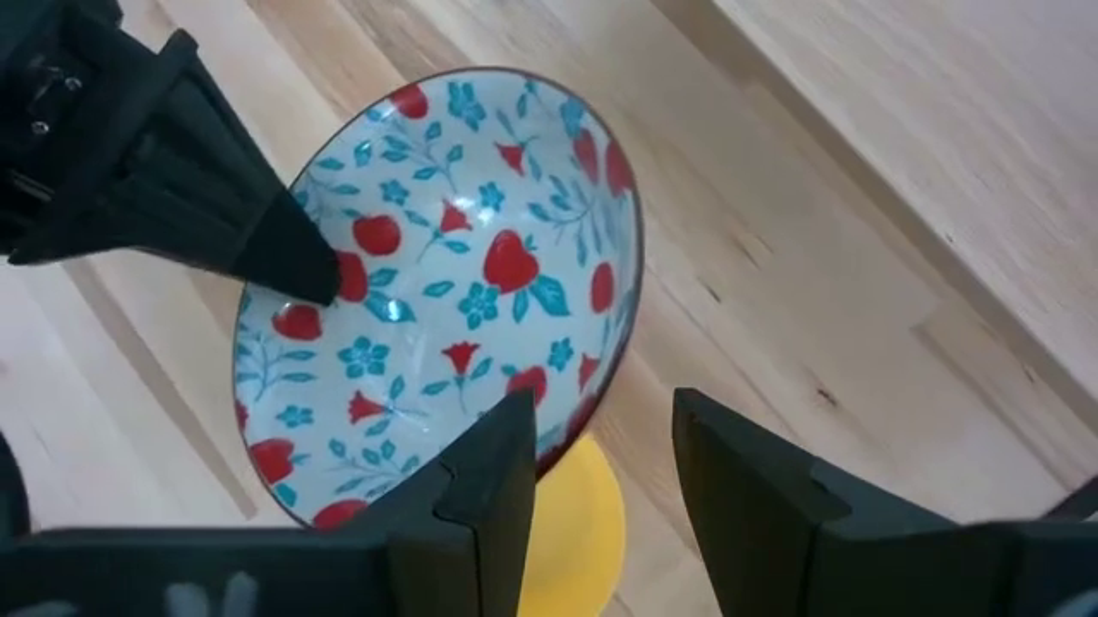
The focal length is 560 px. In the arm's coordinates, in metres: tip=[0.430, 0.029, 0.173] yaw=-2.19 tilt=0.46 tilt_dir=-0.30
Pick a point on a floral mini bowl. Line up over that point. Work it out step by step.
Floral mini bowl: at (467, 189)
Spot straight below the gripper: (622, 374)
Error right in the picture ≈ -0.044 m
Error up in the picture ≈ 0.060 m
Picture right, in the arm's axes = (cos(yaw), sin(yaw)) = (cos(-2.19), sin(-2.19)) = (-0.580, -0.814)
Picture up, in the arm's axes = (-sin(yaw), cos(yaw)) = (0.814, -0.580)
Move = error right × picture right + error up × picture up = -0.044 × (-0.580, -0.814) + 0.060 × (0.814, -0.580) = (0.074, 0.001) m
Goal = tip + move = (0.430, 0.029) + (0.074, 0.001) = (0.504, 0.030) m
Length of the move = √(0.074² + 0.001²) = 0.074 m
Lined up before moving (within 0.02 m)? 0.074 ≥ 0.02, so no
